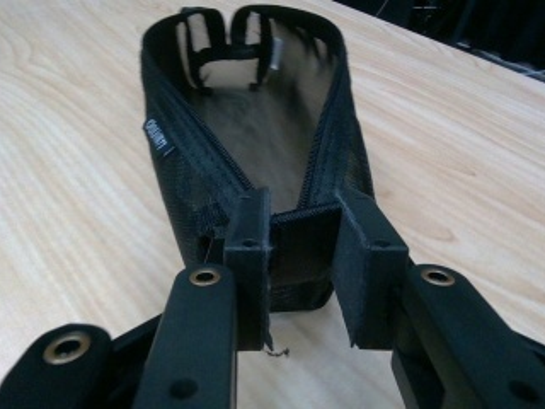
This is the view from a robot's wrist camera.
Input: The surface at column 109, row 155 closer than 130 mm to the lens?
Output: Nope.
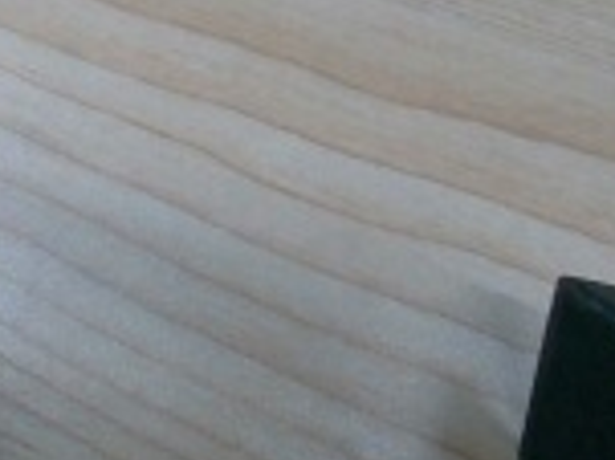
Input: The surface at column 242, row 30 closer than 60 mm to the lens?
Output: Nope.
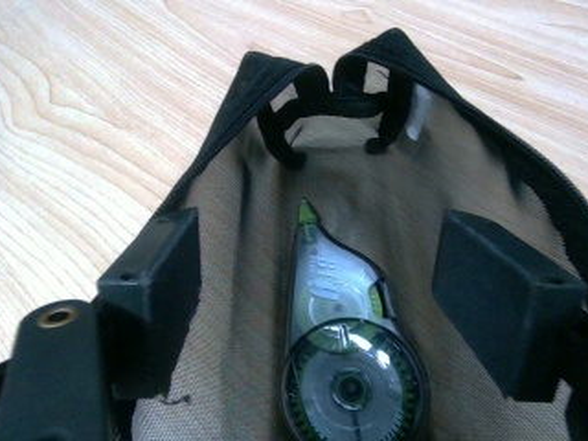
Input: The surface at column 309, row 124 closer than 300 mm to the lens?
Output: Yep.
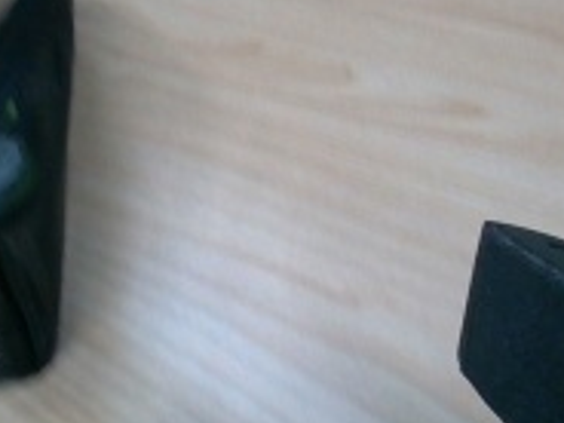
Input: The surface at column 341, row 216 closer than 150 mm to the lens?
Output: Nope.
